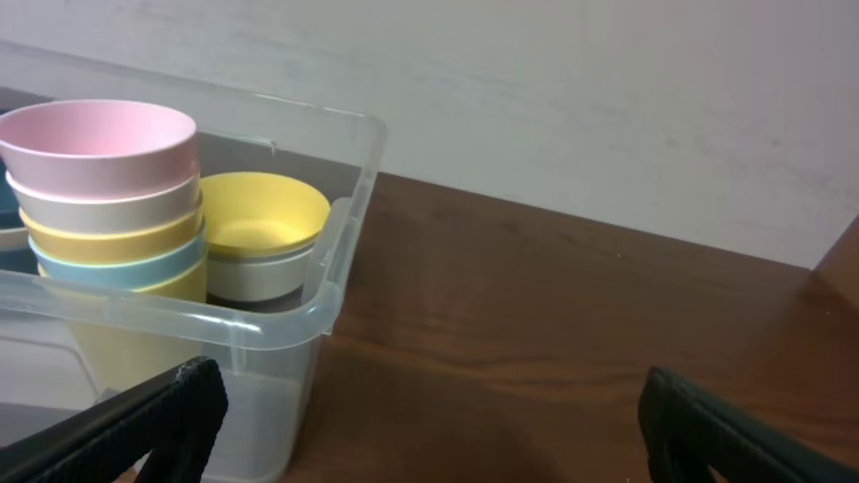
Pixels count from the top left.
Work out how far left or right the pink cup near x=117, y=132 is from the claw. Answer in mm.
About 155 millimetres to the left, I think.
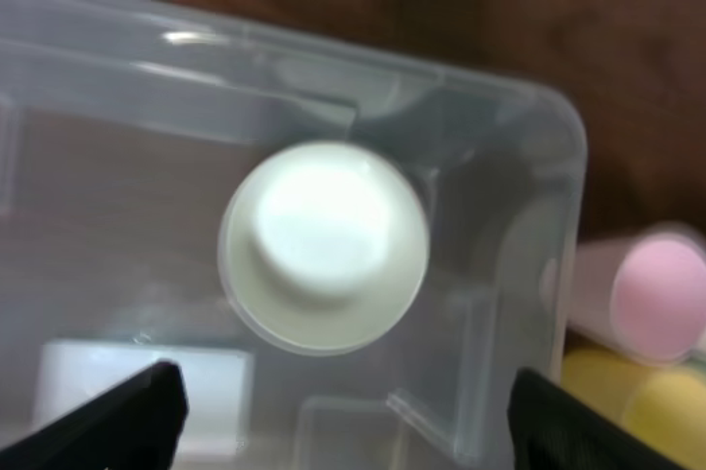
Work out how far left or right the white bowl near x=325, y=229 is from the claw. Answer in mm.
About 12 millimetres to the left, I think.
